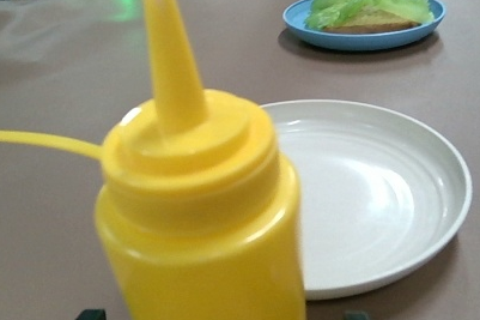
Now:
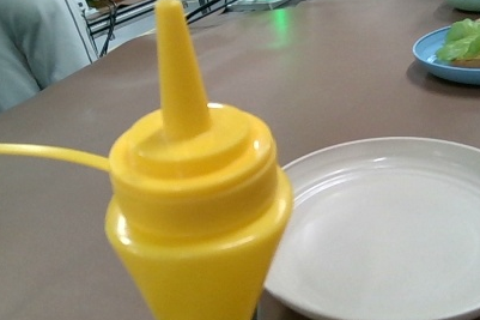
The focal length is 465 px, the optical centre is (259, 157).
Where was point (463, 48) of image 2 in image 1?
[332, 16]
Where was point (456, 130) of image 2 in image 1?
[341, 94]
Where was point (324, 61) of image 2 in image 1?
[189, 32]
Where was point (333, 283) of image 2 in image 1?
hidden
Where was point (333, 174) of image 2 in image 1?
hidden
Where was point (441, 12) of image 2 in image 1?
out of view
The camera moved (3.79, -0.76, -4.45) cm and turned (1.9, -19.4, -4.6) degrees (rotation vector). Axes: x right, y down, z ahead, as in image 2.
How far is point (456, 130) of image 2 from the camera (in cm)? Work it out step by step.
In image 1: (341, 94)
Lens distortion: small
Corrected for the turn = (341, 94) rotated by (-1.9, 19.4, 4.6) degrees = (525, 117)
Shift in x = 525 − 456 = 69 px
Pixels from centre = 525 − 259 = 266 px
Depth = (focal length × move right − pixels from centre × move ahead) ÷ shift = (465 × 3.79 − 266 × (-4.45)) ÷ 69 = (1762.35 − (-1183.7)) ÷ 69 = 2946.05 ÷ 69 = 42.7 cm
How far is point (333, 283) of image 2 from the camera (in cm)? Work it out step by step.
In image 1: hidden, so can't triangulate
Depth by eye ≈ 29.0 cm
